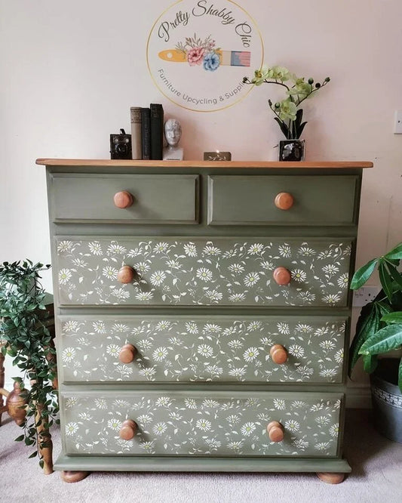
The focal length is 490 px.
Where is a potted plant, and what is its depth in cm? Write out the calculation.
Location: (288, 106)
Endpoints: (281, 66), (298, 160)
Apparent size = √((298 - 281)² + (160 - 66)²) = 96 px
True size ≈ 30.4 cm
Distance from the camera = focal length × true size / apparent size = 490 × 30.4 / 96 = 155.2 cm
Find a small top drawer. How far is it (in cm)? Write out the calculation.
Location: (136, 195)
Endpoints: (51, 197), (197, 199)
Apparent size = √((197 - 51)² + (199 - 197)²) = 146 px
True size ≈ 38.8 cm
Distance from the camera = focal length × true size / apparent size = 490 × 38.8 / 146 = 130.2 cm
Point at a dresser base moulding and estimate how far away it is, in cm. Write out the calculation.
Location: (201, 466)
Endpoints: (56, 464), (348, 466)
Apparent size = √((348 - 56)² + (466 - 464)²) = 292 px
True size ≈ 84.8 cm
Distance from the camera = focal length × true size / apparent size = 490 × 84.8 / 292 = 142.3 cm
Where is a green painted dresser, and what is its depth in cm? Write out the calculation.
Location: (202, 313)
Endpoints: (200, 162), (204, 470)
Apparent size = √((204 - 200)² + (470 - 162)²) = 308 px
True size ≈ 85.1 cm
Distance from the camera = focal length × true size / apparent size = 490 × 85.1 / 308 = 135.4 cm
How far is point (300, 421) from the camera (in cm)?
139.1
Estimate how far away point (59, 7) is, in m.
1.606
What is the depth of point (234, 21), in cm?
160.8
